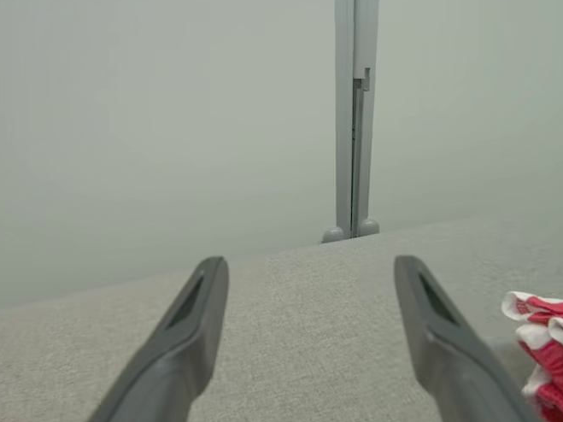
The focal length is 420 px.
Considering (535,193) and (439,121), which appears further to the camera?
(535,193)

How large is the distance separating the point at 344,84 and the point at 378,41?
0.275 feet

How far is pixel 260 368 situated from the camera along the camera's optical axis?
26.1 cm

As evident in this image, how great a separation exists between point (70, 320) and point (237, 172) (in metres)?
0.371

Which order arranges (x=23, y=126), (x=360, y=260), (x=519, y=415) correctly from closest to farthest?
(x=519, y=415) → (x=360, y=260) → (x=23, y=126)

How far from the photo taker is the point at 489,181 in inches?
31.63

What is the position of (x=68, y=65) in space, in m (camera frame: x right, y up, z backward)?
(-0.265, 0.182, -0.560)

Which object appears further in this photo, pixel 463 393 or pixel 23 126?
pixel 23 126

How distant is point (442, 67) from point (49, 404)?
69.6 centimetres

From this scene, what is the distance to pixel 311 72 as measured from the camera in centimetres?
63.9

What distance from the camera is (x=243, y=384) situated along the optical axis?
9.85 inches

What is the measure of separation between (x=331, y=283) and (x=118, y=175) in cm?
40.2

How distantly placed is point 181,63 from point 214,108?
0.238 feet

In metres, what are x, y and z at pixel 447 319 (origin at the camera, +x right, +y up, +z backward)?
(0.034, -0.022, -0.083)

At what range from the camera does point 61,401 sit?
0.835ft

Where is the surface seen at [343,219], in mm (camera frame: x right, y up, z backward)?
(114, -15, -753)

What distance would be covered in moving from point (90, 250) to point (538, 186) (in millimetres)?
852

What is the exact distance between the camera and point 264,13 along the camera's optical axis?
23.38 inches

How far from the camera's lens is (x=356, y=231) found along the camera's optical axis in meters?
0.777

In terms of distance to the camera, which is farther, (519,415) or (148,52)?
(148,52)

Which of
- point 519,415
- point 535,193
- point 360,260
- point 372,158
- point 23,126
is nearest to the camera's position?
point 519,415

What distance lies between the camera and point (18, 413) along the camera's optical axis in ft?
0.822

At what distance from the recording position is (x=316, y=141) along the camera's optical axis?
0.682 m
